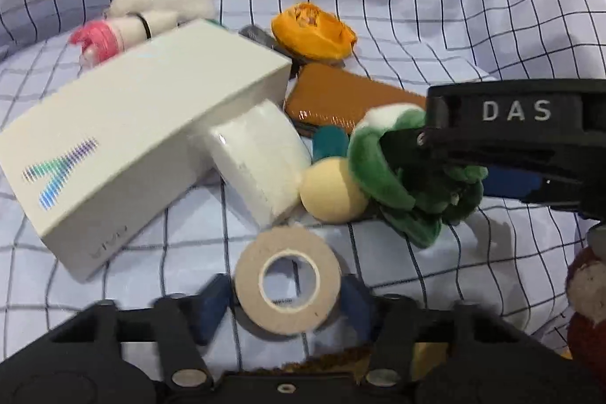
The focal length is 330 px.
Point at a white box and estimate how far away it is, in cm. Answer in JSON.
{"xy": [107, 152], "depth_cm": 13.2}
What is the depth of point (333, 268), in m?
0.134
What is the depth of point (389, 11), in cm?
33.7
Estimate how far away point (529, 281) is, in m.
0.190
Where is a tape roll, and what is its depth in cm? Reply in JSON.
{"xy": [276, 243], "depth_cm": 13.5}
